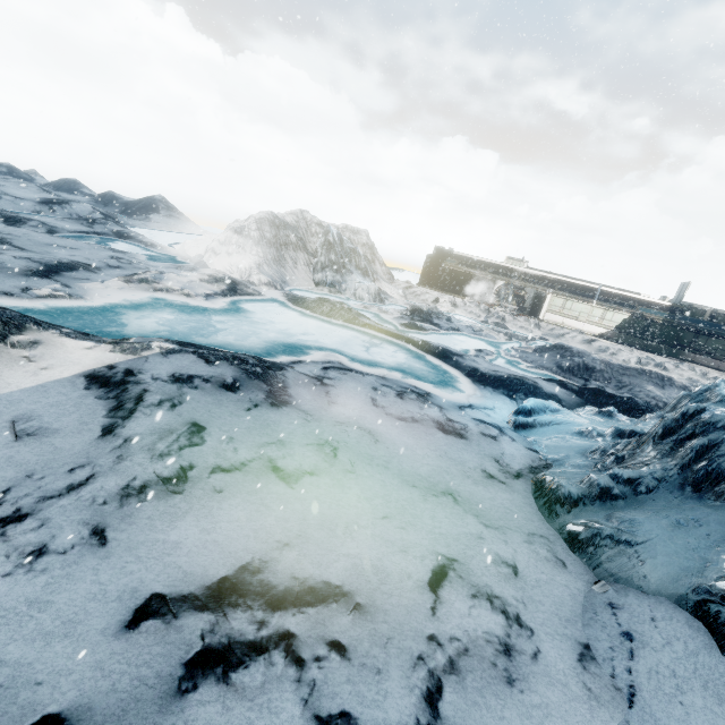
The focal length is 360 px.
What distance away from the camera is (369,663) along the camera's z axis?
4.36 m

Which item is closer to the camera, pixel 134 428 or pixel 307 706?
pixel 307 706

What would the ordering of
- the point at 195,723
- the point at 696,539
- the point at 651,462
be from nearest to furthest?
the point at 195,723 → the point at 696,539 → the point at 651,462

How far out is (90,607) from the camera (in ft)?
14.5

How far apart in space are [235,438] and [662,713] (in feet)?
26.3

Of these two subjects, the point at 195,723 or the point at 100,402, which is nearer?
the point at 195,723

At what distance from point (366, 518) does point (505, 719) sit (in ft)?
11.0

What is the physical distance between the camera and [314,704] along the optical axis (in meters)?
3.80

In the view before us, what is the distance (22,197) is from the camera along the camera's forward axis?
115 ft

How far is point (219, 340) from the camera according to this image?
604 inches

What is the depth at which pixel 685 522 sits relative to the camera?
22.4ft

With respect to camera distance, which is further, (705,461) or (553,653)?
(705,461)

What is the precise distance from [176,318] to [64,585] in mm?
13796

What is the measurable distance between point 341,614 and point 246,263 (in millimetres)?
25976

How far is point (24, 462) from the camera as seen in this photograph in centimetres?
632

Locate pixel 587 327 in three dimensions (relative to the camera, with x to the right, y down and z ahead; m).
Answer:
(22.16, -3.40, 35.72)

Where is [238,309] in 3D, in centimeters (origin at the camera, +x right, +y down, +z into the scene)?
(-678, -288, 1983)

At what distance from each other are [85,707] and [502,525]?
7.03 meters

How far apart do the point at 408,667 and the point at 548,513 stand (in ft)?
17.4

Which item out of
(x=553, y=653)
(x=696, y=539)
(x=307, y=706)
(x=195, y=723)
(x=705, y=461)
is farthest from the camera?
(x=705, y=461)

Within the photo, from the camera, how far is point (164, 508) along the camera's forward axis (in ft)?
19.9

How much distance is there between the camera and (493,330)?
29.8 metres

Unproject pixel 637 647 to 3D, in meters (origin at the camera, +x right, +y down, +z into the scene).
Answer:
(4.05, 4.20, 5.34)
